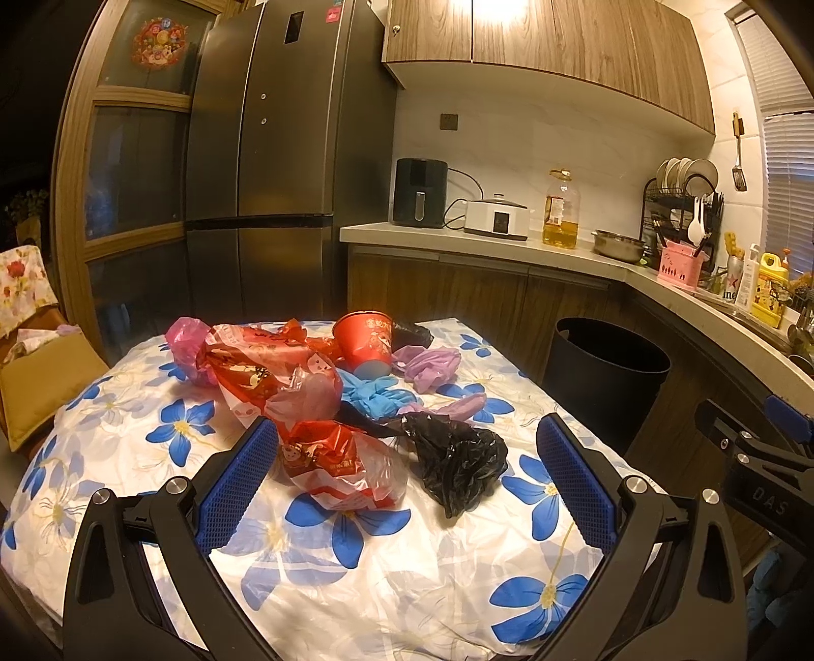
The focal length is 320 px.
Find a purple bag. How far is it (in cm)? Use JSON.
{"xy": [433, 368], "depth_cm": 40.5}
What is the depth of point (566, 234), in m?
1.136
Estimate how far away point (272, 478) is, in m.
0.246
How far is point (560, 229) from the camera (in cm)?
113.3
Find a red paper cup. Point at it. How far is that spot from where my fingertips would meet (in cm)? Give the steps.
Where the fingertips would meet: pixel (404, 414), depth ≈ 13.1 cm
Red paper cup: pixel (362, 336), depth ≈ 40.4 cm
Forward = object depth - fingertip depth = 40.4 - 13.1 = 27.3 cm
Right of the fingertips ≈ -5.4 cm
Down from the fingertips ≈ -3.0 cm
Total distance = √(forward² + right² + down²) = √(27.3² + (-5.4)² + (-3.0)²) = 28.0 cm
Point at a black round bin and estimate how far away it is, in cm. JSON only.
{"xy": [606, 372], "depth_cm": 36.4}
